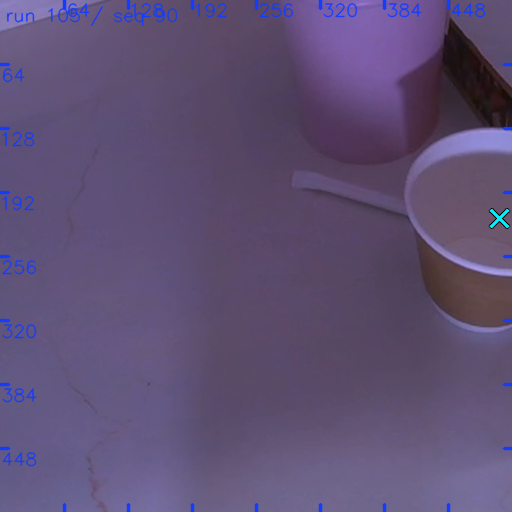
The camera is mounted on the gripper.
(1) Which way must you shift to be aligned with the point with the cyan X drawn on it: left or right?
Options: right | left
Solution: right
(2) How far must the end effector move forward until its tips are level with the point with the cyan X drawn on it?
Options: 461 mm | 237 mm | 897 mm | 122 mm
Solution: 237 mm
